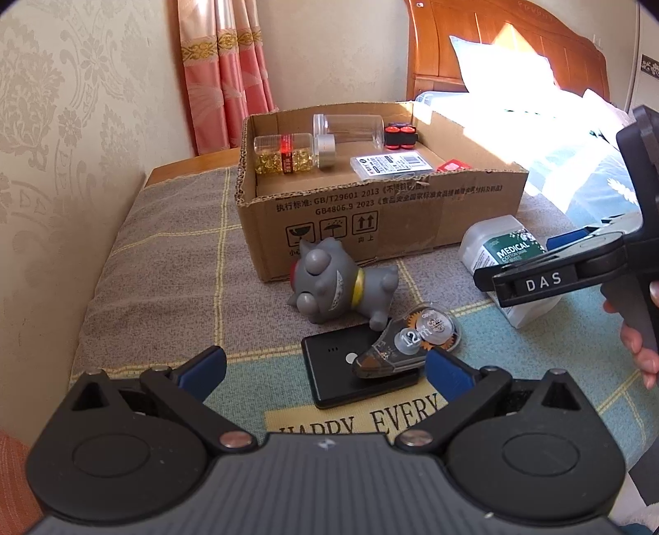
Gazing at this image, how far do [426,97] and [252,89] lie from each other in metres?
0.74

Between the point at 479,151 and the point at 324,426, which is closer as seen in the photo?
the point at 324,426

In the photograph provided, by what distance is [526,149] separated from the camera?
73.2 cm

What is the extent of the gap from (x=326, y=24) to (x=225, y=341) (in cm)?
144.6

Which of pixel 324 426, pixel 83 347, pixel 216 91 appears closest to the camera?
pixel 324 426

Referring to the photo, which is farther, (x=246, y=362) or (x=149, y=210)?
(x=149, y=210)

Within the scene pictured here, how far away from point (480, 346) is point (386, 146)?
308mm

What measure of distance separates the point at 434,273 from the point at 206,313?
19.2 cm

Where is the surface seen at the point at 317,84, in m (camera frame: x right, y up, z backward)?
(-0.036, 0.903, -1.245)

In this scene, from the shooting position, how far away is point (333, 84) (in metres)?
1.26

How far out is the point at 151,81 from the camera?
17.77 inches

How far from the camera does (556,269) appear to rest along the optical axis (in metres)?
0.13

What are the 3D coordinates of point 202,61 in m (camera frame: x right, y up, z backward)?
(-0.329, 0.573, -0.622)

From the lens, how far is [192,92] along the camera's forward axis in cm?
68.7

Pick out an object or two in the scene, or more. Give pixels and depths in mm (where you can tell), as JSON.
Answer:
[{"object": "capsule bottle", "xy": [284, 159], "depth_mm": 328}, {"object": "labelled case", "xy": [391, 165], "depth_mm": 323}, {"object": "correction tape dispenser", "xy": [408, 342], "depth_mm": 183}, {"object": "swab box", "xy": [494, 247], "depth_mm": 212}, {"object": "clear jar", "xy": [350, 128]}, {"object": "cardboard box", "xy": [371, 214], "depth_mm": 222}]

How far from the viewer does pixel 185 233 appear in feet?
0.97

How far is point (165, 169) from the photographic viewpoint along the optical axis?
16.94 inches

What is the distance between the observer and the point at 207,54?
611 mm
